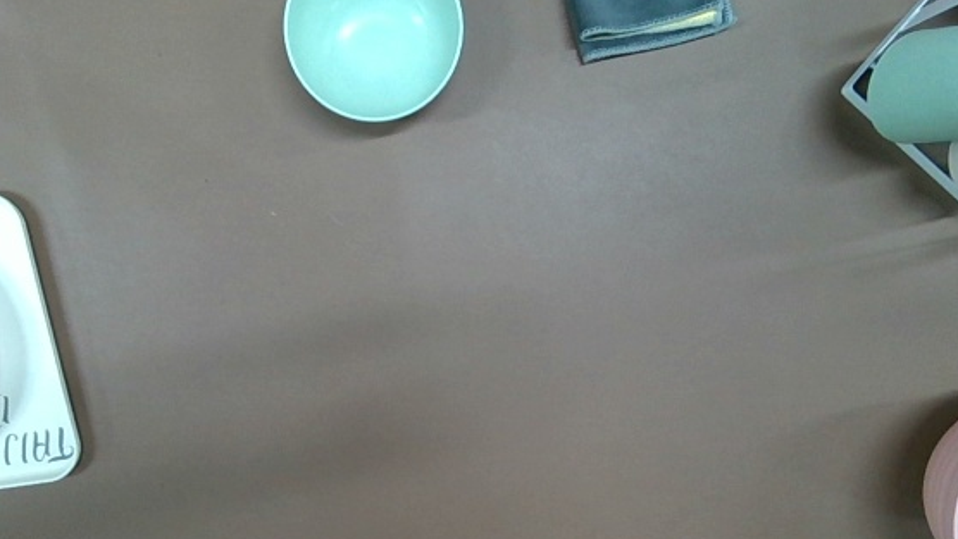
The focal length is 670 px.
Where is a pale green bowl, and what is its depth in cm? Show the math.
Location: (373, 19)
Endpoints: (285, 27), (462, 27)
Span in pixels = 462 - 285 = 177 px
Real span ≈ 13.5 cm
Depth = focal length * real span / span in pixels = 670 * 13.5 / 177 = 51.1 cm
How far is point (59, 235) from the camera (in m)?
0.584
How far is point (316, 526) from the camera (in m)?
0.619
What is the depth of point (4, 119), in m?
0.569
